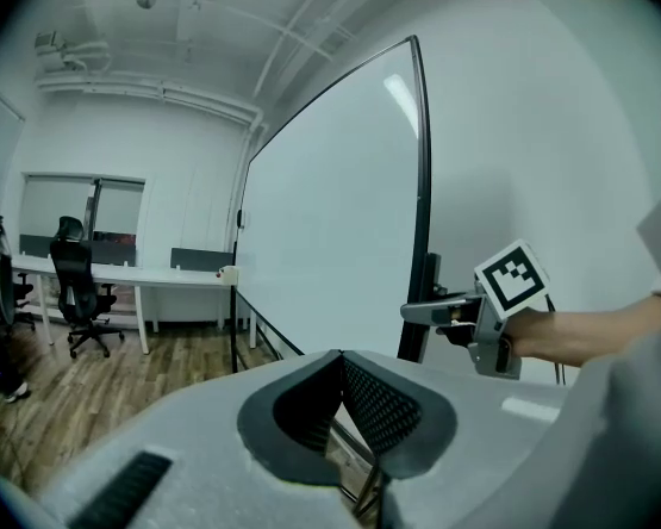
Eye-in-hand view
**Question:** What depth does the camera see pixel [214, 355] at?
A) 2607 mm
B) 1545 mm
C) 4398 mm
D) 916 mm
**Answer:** B

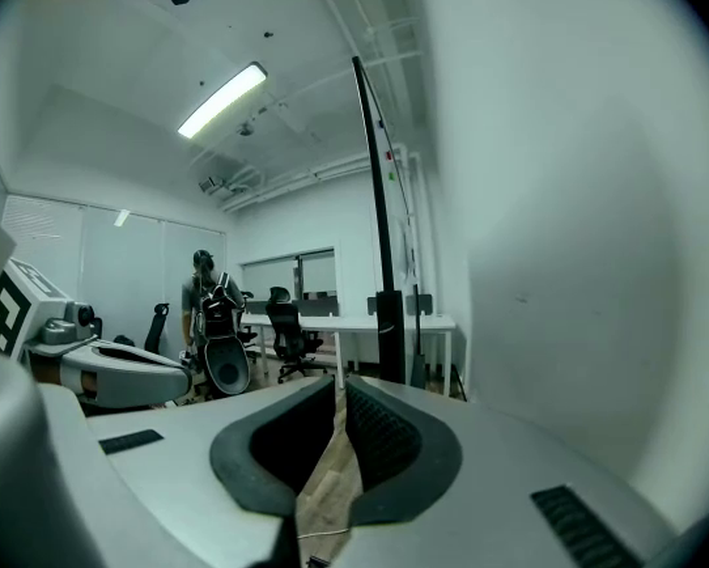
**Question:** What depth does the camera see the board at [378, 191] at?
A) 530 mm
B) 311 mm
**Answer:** B

